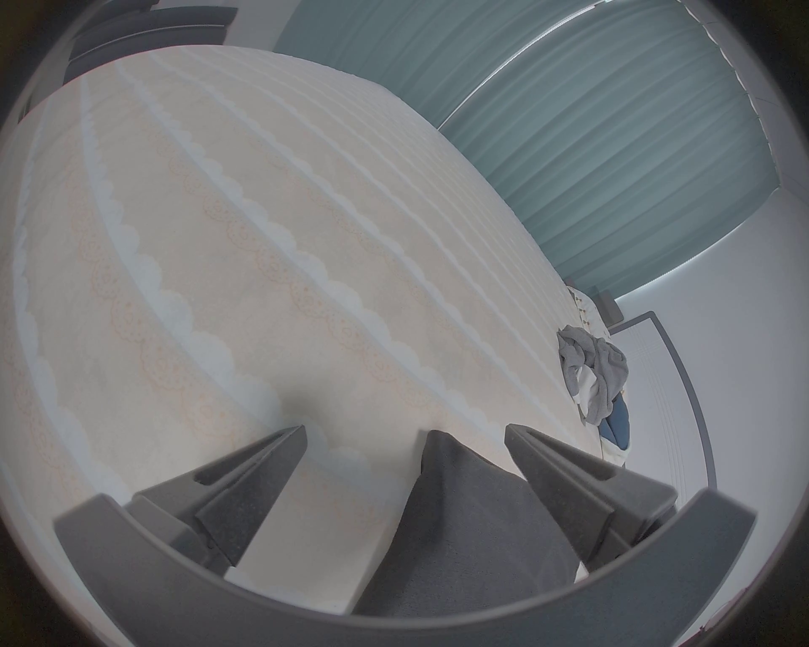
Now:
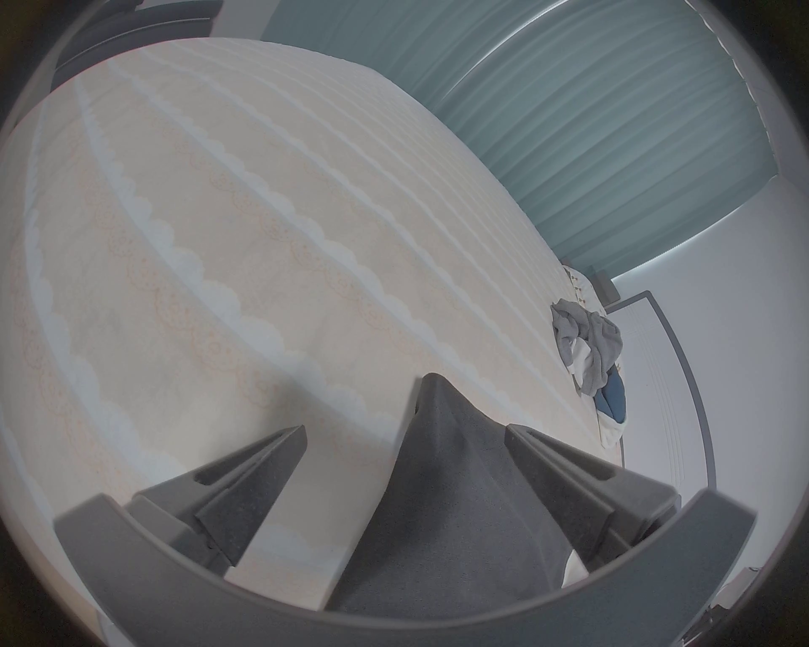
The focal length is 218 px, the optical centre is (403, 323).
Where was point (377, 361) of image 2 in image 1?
[382, 418]
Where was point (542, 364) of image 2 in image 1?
[549, 398]
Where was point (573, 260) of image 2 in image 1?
[576, 281]
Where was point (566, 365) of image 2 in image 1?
[572, 395]
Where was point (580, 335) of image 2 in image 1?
[586, 363]
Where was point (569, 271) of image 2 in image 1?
[573, 292]
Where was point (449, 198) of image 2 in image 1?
[458, 224]
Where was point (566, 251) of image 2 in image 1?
[570, 271]
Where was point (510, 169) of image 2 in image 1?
[515, 190]
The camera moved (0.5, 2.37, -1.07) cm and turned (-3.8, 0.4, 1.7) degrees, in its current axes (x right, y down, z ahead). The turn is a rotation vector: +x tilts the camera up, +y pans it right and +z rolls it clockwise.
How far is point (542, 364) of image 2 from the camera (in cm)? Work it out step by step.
Match in image 1: (549, 398)
Lens distortion: too large to triangulate
Depth by eye ≈ 29.9 cm
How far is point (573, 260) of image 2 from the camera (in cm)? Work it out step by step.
Match in image 1: (576, 281)
Lens distortion: too large to triangulate
Depth by eye ≈ 134.1 cm
